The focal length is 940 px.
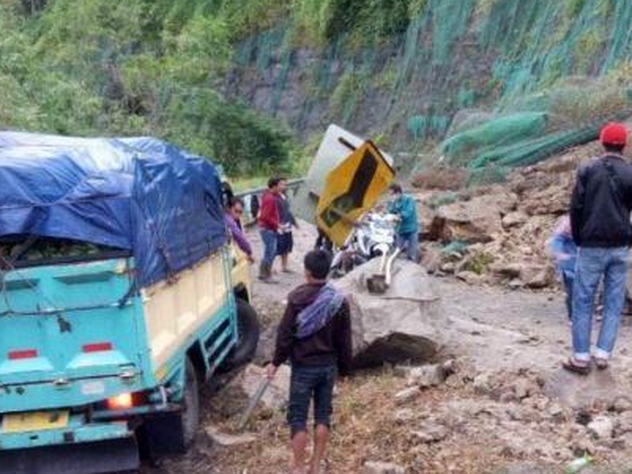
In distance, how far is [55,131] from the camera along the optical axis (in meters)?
18.9

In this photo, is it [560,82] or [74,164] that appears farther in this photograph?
[560,82]

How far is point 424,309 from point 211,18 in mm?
33853

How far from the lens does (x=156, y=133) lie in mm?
25892

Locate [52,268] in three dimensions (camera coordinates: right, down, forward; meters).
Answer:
(-1.65, 0.20, 5.89)

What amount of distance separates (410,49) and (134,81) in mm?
9062

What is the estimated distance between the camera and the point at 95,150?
21.6 ft

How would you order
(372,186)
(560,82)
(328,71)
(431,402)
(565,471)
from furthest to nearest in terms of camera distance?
(328,71) > (560,82) > (372,186) > (431,402) > (565,471)

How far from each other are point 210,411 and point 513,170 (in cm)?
912

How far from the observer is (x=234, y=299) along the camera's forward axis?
29.1ft

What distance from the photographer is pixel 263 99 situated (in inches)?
1500

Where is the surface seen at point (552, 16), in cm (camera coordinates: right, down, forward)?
(581, -542, 2309)

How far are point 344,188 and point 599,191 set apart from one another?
7.08 meters

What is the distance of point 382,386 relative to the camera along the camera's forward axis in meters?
7.38

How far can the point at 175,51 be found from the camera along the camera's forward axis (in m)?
32.7

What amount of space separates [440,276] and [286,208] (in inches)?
106

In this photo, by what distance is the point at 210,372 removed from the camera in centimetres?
756

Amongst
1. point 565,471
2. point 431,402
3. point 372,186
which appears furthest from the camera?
point 372,186

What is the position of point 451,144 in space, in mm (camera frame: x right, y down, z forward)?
(2494, -1711, 17276)

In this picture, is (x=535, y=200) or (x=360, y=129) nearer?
(x=535, y=200)

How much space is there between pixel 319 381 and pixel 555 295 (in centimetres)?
650

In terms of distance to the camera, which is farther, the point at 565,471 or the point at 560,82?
the point at 560,82

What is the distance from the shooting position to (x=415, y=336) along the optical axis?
8.03 meters
